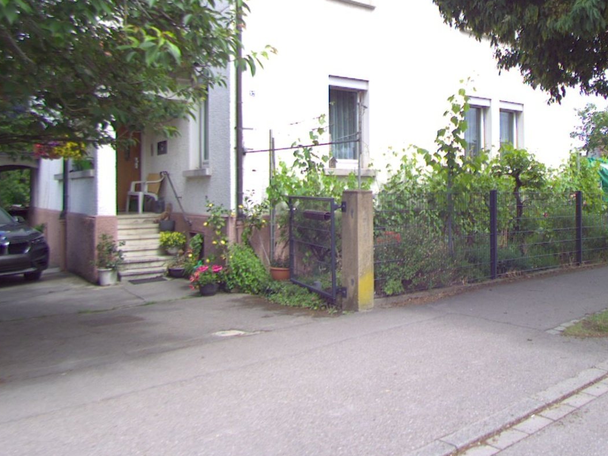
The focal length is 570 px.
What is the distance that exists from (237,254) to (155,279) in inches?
85.9

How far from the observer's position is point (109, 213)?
13249 millimetres

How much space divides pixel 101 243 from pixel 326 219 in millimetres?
4562

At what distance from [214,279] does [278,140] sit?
268cm

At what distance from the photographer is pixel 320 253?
352 inches

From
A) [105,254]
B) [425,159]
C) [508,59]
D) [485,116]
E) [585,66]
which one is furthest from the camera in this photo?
[485,116]

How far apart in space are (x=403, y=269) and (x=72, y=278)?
23.4 ft

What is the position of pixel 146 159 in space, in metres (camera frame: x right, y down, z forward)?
(-3.56, -1.55, 13.65)

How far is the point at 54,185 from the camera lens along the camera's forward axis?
14.7m

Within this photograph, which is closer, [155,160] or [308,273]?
[308,273]

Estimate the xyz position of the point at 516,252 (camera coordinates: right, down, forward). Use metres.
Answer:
(3.71, 0.42, 9.64)

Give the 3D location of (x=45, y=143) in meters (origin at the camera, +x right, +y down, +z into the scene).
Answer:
(-2.95, -0.96, 7.00)

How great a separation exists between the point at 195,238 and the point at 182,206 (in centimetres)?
74

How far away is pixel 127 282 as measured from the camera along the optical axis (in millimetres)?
10562

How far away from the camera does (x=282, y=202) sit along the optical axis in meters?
10.2

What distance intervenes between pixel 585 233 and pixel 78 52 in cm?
978

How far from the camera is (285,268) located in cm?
1023

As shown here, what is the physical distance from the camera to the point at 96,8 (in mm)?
3561

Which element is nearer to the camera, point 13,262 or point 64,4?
point 64,4

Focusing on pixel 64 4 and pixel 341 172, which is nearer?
pixel 64 4

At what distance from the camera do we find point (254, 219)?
948cm

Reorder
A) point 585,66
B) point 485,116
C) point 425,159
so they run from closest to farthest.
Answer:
1. point 585,66
2. point 425,159
3. point 485,116

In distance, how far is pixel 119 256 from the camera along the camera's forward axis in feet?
36.8
